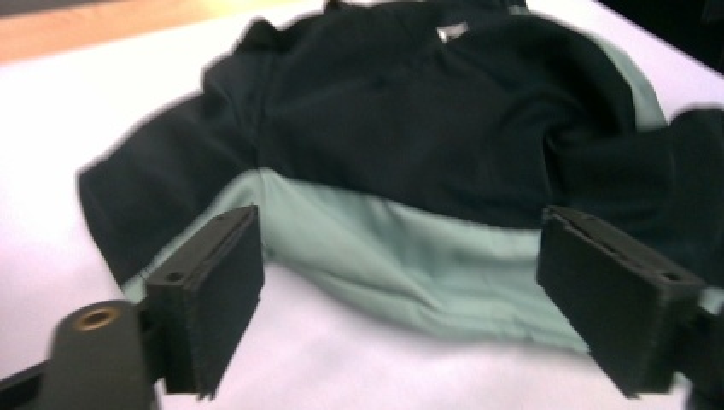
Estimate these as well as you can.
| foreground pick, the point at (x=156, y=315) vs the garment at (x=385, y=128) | The point at (x=156, y=315) |
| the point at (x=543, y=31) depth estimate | 27 cm |
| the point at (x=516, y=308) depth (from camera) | 18 cm |
